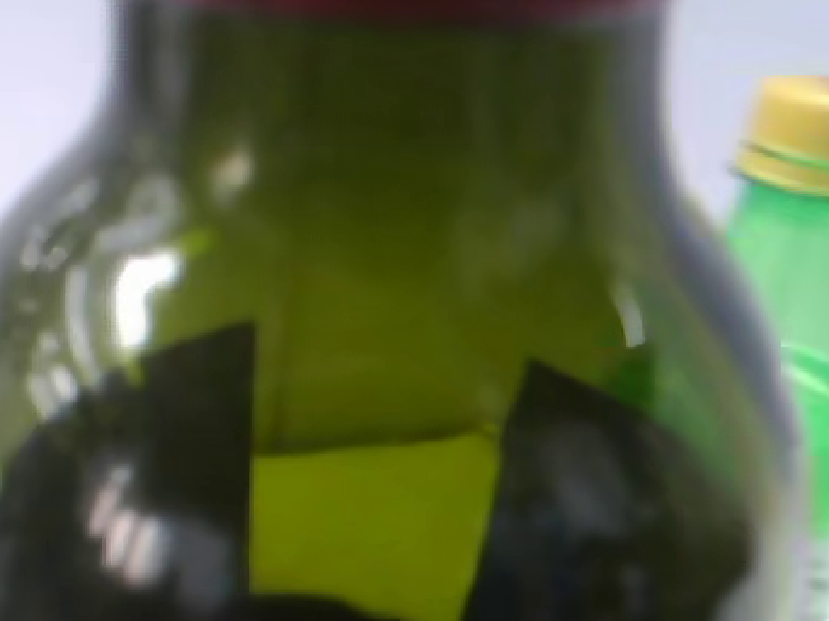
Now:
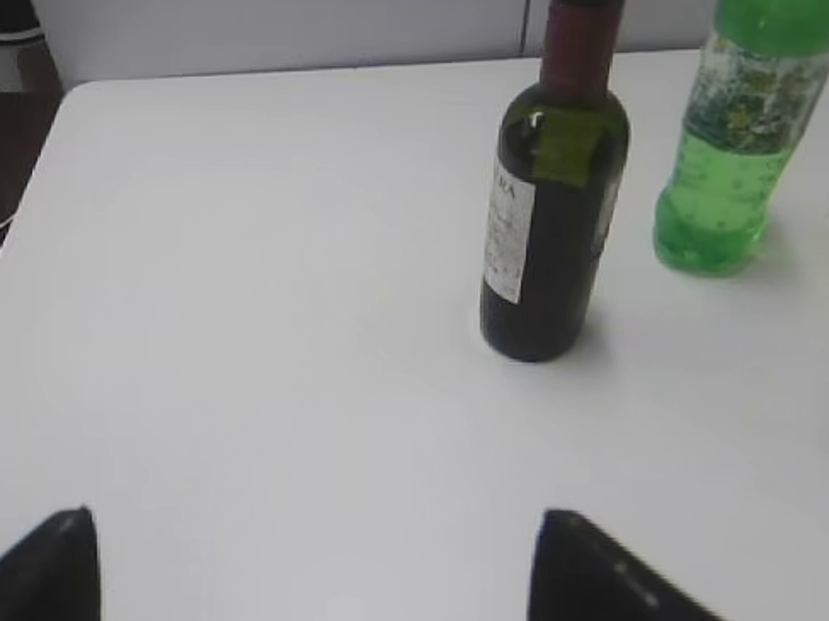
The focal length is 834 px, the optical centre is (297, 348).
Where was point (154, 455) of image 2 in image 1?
out of view
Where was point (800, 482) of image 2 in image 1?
out of view
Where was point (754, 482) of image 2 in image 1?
out of view
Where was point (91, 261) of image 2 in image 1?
out of view
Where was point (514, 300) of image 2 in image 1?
out of view
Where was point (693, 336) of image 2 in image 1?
out of view
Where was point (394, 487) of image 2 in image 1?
out of view
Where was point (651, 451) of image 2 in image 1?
out of view
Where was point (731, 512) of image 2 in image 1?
out of view
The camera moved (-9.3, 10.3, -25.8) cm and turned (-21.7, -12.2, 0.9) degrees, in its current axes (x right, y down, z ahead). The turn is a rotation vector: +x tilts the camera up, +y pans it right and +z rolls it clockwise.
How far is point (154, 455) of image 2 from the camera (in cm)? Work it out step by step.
In image 1: out of view, so can't triangulate
Estimated depth ≈ 49.0 cm
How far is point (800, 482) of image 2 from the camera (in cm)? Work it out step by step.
In image 1: out of view, so can't triangulate
Estimated depth ≈ 44.7 cm
